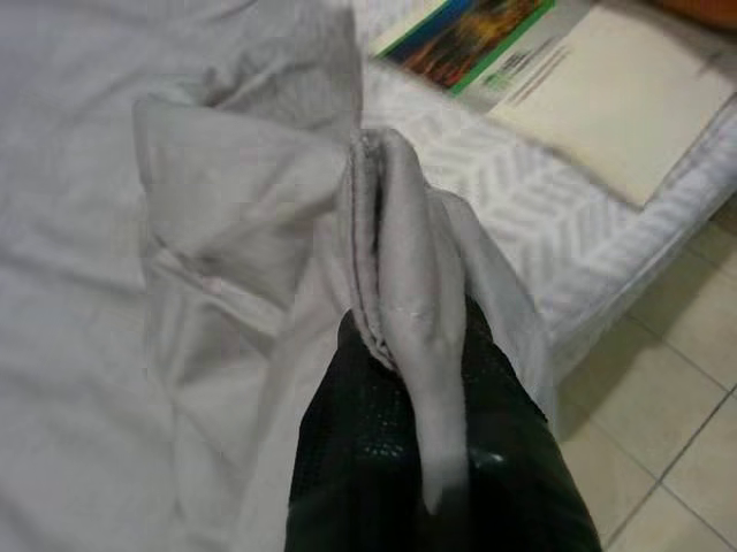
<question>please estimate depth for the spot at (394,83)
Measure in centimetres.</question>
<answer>37.5 cm</answer>
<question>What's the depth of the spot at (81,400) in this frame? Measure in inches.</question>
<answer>9.2 in</answer>
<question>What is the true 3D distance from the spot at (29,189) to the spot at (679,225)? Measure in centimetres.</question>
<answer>47.2 cm</answer>
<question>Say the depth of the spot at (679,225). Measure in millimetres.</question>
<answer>316 mm</answer>
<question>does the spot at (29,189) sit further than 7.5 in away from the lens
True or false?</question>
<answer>true</answer>
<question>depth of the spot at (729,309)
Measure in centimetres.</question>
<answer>79.9 cm</answer>
